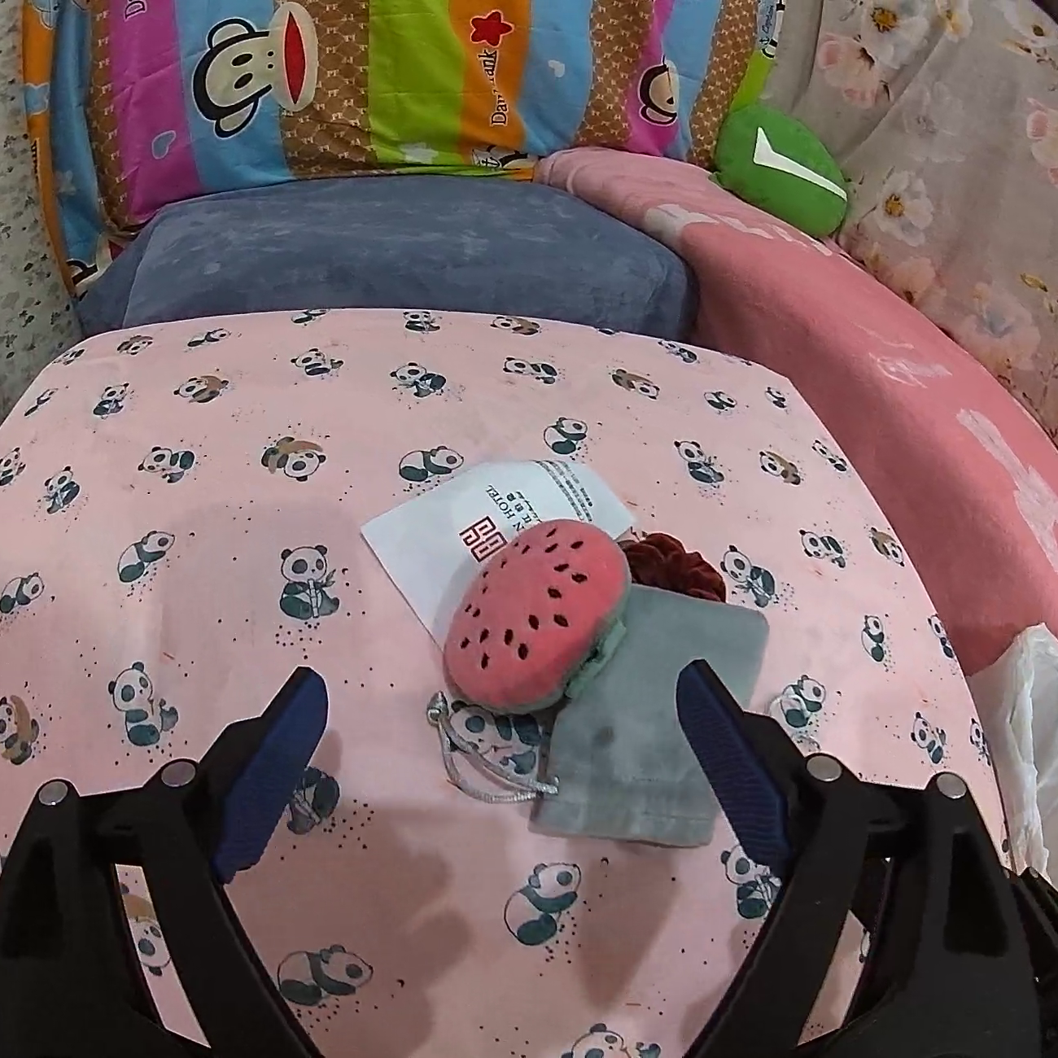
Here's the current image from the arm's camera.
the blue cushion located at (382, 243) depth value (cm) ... 45
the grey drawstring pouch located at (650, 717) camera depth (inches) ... 6
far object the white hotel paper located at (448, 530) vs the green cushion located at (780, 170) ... green cushion
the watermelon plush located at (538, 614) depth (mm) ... 157
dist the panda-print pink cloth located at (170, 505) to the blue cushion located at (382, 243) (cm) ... 37
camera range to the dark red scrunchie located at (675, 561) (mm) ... 197
